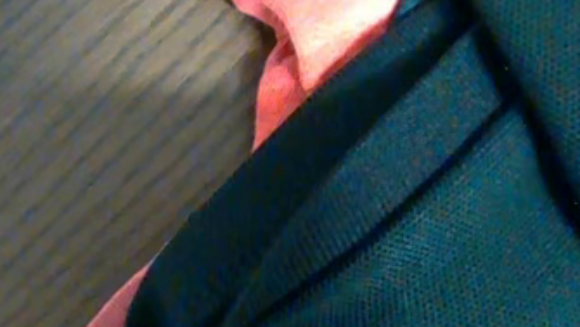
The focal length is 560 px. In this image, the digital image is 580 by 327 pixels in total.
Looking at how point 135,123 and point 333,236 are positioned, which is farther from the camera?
point 135,123

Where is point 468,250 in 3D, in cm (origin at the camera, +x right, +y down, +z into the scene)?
(2.7, 1.3, 9.1)

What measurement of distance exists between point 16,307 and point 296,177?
0.186 feet

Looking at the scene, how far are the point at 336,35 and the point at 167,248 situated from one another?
0.05 m

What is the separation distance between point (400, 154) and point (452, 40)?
2.5 cm

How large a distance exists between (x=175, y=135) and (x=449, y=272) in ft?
0.18

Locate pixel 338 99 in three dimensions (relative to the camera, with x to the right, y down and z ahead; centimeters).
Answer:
(0.8, -1.1, 9.7)

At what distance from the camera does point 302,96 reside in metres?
0.10

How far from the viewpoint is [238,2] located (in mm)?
110

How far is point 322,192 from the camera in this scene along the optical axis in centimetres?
8.7

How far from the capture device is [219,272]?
8.6 centimetres

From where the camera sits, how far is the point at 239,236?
3.49 inches

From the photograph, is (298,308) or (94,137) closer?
(298,308)

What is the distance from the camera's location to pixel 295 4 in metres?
0.10

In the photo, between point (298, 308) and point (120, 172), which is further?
point (120, 172)

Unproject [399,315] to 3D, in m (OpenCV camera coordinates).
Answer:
(0.016, 0.023, 0.086)

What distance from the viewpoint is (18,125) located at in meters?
0.10

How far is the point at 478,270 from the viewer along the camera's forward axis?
0.299 ft

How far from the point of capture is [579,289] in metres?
0.10

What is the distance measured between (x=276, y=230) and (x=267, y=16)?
43 mm
